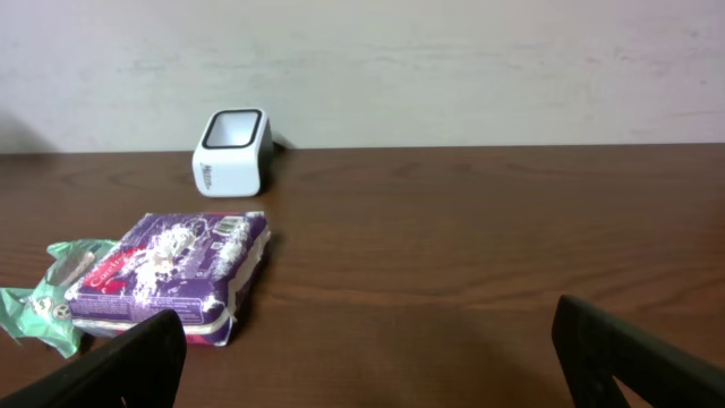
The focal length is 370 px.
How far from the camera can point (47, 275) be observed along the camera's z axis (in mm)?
303

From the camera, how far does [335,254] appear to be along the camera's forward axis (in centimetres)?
38.4

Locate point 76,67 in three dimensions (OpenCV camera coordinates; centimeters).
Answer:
(-45.8, -21.9, 58.9)

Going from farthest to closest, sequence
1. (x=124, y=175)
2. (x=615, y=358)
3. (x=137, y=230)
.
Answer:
1. (x=124, y=175)
2. (x=137, y=230)
3. (x=615, y=358)

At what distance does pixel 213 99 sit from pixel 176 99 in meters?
0.06

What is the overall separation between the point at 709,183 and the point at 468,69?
0.34m

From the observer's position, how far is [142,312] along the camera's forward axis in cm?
26.9

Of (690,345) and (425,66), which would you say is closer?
(690,345)

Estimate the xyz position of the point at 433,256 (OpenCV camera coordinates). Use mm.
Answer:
(75, 55, 372)

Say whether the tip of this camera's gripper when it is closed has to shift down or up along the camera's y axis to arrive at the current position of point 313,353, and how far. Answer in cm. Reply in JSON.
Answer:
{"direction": "down", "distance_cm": 8.2}

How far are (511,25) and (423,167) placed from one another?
0.748 feet

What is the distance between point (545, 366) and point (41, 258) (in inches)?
20.02

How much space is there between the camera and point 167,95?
1.970ft

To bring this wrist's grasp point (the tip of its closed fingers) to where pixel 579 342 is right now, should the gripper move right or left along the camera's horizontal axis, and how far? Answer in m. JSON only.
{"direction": "right", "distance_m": 0.051}

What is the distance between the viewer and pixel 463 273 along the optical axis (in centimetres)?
34.9

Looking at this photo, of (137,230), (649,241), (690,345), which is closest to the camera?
(690,345)

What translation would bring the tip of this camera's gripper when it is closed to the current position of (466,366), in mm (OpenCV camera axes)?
(78, 85, 172)

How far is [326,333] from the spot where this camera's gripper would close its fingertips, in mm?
218

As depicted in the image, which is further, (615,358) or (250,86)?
(250,86)

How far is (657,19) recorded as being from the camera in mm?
486

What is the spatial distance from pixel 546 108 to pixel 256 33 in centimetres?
45.0

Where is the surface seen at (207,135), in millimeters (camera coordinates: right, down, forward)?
(-206, -91, 498)

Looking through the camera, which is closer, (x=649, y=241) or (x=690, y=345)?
(x=690, y=345)

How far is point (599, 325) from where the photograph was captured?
78mm

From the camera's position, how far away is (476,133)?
1.930ft

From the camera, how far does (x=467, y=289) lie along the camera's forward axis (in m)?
0.33

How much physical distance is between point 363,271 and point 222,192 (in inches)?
9.67
